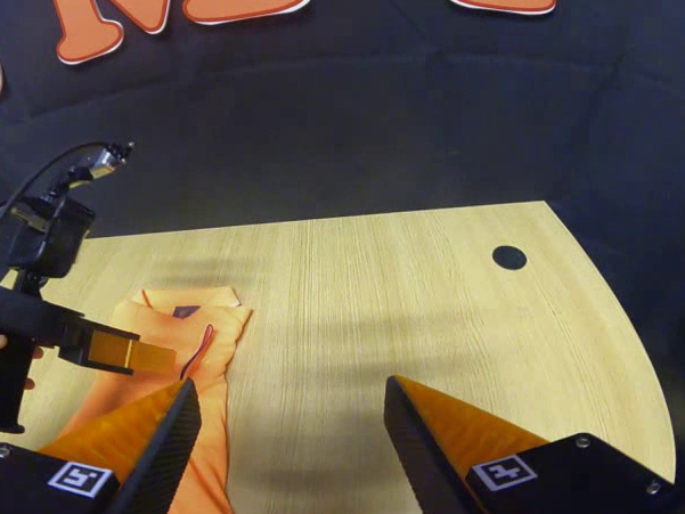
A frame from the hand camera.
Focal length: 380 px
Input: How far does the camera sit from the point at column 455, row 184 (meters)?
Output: ~0.588 m
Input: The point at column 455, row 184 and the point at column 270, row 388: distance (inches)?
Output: ~17.9 in
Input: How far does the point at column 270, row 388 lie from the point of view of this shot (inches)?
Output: ~15.0 in
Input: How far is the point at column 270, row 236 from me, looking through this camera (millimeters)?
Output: ~621 mm
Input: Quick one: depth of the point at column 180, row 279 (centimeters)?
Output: ~54.3 cm
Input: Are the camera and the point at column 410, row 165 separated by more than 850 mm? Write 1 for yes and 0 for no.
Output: 0
